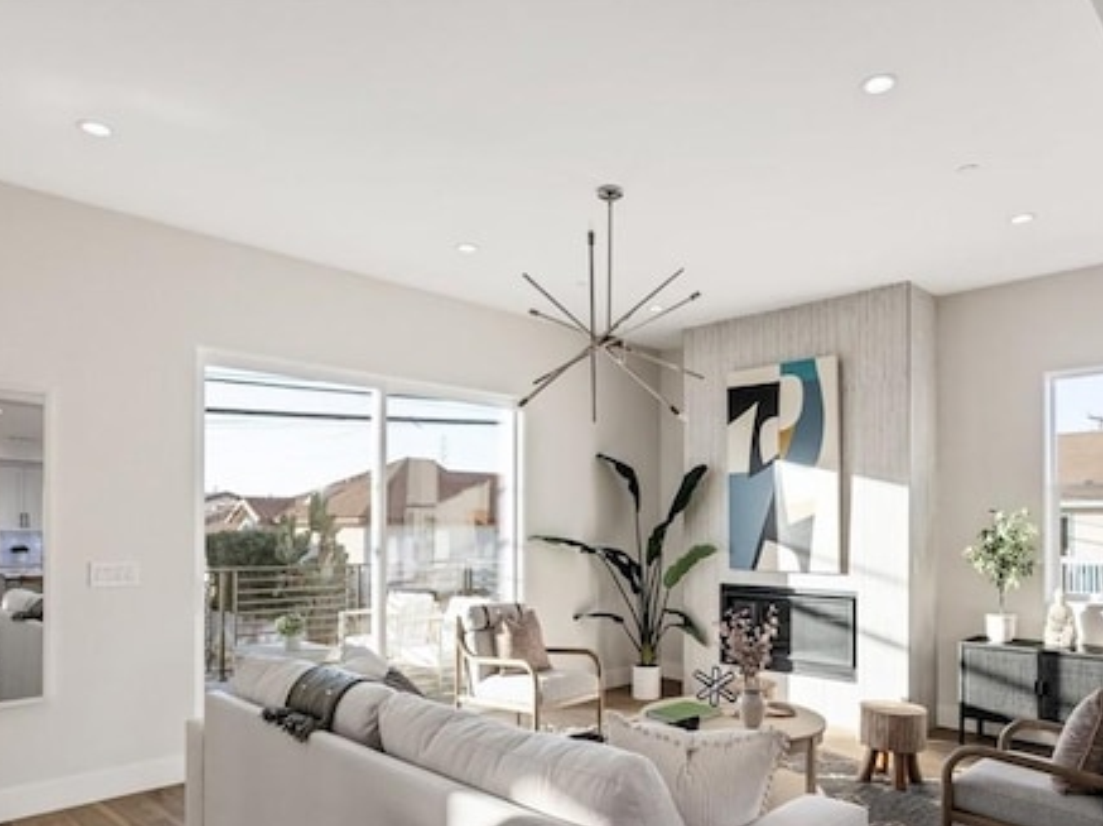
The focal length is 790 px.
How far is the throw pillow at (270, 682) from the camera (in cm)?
286.6
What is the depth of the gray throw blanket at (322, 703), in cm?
256.9
